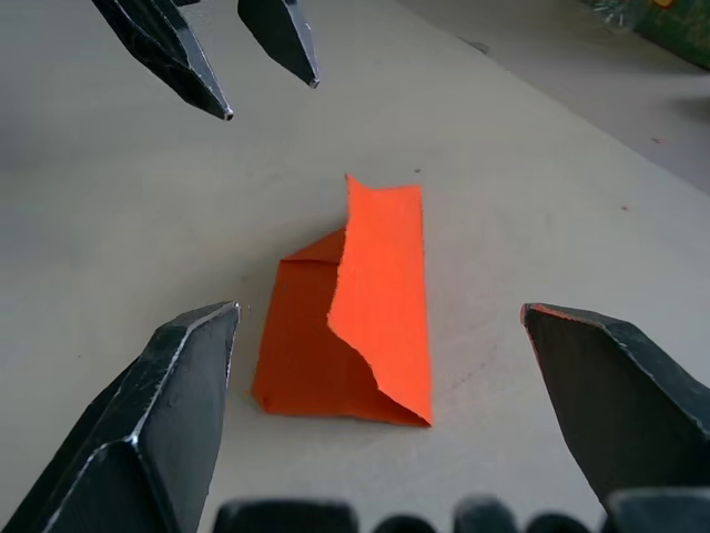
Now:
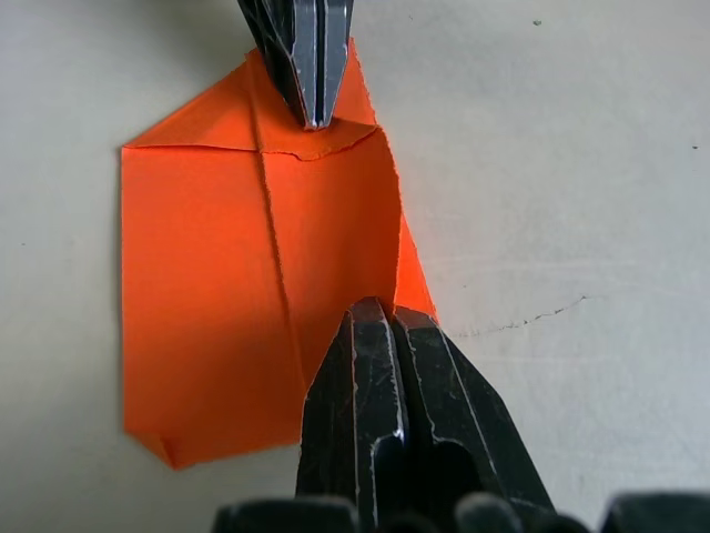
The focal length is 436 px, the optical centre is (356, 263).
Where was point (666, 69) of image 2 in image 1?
[509, 162]
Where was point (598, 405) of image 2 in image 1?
[522, 406]
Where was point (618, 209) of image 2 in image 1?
[501, 272]
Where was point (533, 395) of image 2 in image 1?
[477, 414]
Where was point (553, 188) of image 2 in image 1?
[453, 275]
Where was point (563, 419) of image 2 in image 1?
[500, 422]
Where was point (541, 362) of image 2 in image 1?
[477, 391]
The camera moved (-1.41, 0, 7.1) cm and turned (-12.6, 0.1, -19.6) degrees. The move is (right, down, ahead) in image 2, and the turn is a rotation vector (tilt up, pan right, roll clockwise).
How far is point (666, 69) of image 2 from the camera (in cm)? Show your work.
In image 1: (509, 162)
Lens distortion: small
With the camera's turn undone = (509, 162) rotated by (12.6, -0.1, 19.6) degrees = (562, 119)
Shift in x = 562 - 666 = -104 px
Pixels from centre = 562 - 356 = 206 px
Depth = (focal length · move right - pixels from centre · move ahead) / shift = (436 · (-1.41) - 206 · 7.1) / (-104) = (-614.76 - 1462.6) / (-104) = -2077.36 / (-104) = 20.0 cm
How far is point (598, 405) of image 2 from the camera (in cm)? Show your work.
In image 1: (522, 406)
Lens distortion: small
With the camera's turn undone = (522, 406) rotated by (12.6, -0.1, 19.6) degrees = (473, 351)
Shift in x = 473 - 598 = -125 px
Pixels from centre = 473 - 356 = 117 px
Depth = (focal length · move right - pixels from centre · move ahead) / shift = (436 · (-1.41) - 117 · 7.1) / (-125) = (-614.76 - 830.7) / (-125) = -1445.46 / (-125) = 11.6 cm
